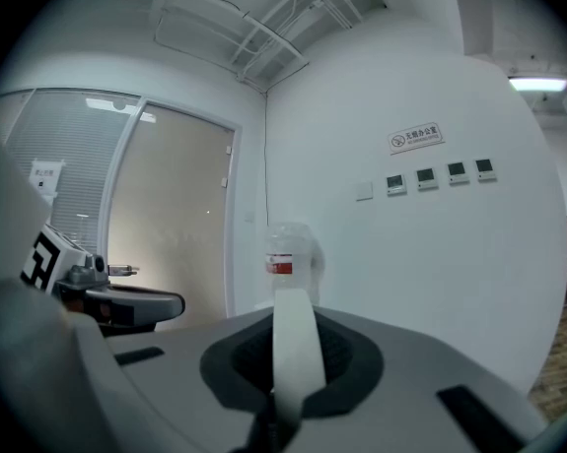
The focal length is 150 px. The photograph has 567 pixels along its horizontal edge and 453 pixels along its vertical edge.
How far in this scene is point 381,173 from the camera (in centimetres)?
59.8

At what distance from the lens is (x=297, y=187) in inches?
40.11

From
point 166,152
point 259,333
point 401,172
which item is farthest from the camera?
point 166,152

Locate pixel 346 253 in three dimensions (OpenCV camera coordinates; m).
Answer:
(0.320, 0.137, 0.706)

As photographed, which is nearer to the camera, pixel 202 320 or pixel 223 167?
pixel 202 320

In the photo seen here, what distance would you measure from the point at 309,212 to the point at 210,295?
3.367 feet

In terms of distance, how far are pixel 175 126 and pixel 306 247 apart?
150.6 cm

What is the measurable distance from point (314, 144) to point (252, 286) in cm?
125.9

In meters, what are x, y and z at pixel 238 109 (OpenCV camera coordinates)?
(-0.514, -1.291, 1.384)

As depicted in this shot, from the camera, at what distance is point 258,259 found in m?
1.303

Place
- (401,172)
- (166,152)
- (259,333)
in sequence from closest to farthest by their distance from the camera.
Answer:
(259,333) < (401,172) < (166,152)

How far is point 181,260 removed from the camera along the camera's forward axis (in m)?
1.011

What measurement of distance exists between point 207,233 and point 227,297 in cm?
56.2

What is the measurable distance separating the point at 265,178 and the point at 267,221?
404mm

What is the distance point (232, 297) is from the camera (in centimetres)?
116.7

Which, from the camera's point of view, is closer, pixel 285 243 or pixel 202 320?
pixel 285 243

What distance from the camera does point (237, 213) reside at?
4.233 ft

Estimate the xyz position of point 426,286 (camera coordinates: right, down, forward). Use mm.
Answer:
(562, 233, 412)

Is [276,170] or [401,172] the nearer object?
[401,172]

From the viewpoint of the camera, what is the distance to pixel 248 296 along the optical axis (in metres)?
1.242

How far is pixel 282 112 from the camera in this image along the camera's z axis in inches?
49.45

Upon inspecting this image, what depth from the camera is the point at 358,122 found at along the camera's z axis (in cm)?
68.6

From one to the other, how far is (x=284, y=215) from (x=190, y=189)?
0.802 metres
